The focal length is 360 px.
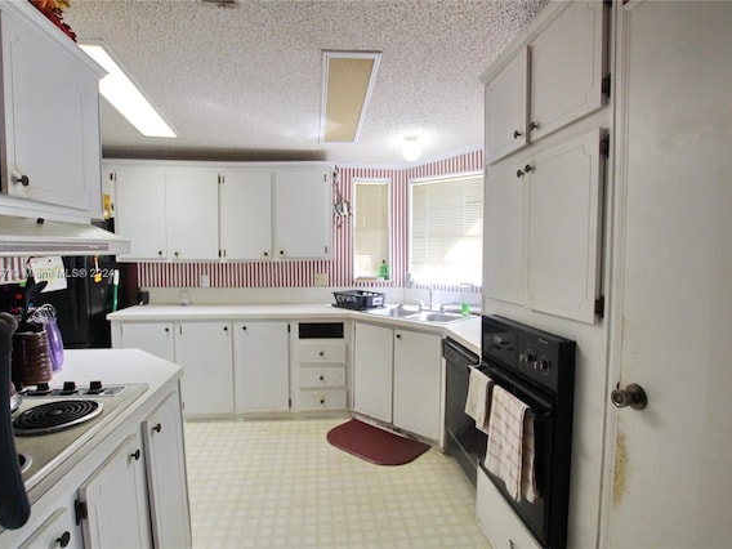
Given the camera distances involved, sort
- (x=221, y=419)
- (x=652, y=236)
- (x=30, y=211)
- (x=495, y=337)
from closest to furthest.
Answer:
(x=652, y=236) < (x=30, y=211) < (x=495, y=337) < (x=221, y=419)

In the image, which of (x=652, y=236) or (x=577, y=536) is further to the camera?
(x=577, y=536)

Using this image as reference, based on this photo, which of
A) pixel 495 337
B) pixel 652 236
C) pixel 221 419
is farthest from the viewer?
pixel 221 419

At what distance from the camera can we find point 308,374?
123 inches

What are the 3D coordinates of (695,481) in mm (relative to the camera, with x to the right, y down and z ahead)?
(728, 458, 807)

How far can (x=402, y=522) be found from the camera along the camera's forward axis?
76.6 inches

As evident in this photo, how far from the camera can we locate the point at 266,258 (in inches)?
132

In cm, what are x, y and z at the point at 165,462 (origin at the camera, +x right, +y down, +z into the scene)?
(-82, 77, 147)

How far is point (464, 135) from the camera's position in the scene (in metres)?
2.87

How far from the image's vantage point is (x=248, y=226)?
332cm

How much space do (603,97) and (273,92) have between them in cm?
172

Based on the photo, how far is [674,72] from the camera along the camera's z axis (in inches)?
32.8

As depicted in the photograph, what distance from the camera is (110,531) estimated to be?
107cm

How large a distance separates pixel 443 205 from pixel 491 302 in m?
1.85

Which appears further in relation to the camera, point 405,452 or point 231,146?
point 231,146

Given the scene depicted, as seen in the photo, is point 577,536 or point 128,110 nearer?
point 577,536

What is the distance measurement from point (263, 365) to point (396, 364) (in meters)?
1.16

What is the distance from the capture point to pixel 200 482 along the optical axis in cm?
225

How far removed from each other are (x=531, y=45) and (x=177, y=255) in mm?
3108

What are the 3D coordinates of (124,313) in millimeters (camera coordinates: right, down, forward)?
(-2033, 330, 3010)

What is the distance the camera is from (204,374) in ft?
10.0

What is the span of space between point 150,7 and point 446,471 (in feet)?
9.49

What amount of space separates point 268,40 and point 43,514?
5.93ft
